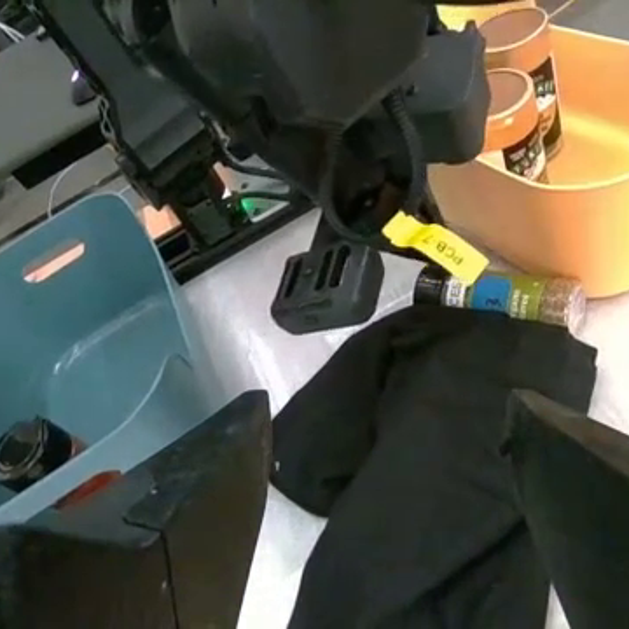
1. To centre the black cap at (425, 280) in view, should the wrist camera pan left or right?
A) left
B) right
B
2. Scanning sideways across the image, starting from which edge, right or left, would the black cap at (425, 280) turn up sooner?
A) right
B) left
A
